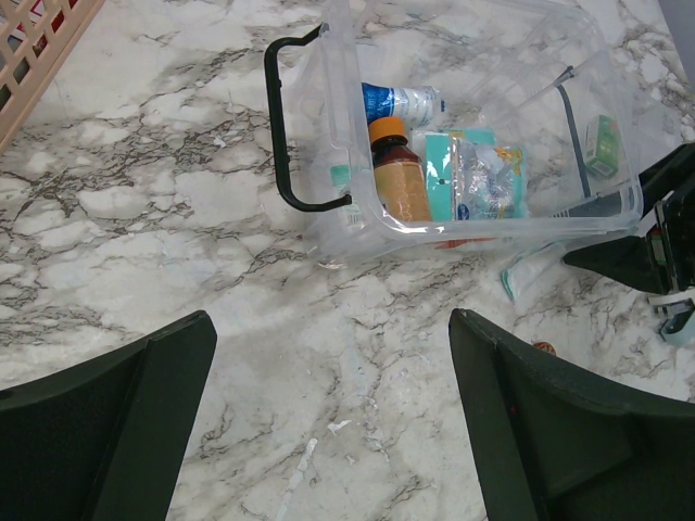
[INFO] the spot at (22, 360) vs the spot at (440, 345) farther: spot at (440, 345)
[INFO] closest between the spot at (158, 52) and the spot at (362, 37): spot at (158, 52)
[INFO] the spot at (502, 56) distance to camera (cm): 44.3
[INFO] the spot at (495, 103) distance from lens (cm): 42.6
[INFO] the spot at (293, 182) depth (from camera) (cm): 32.6
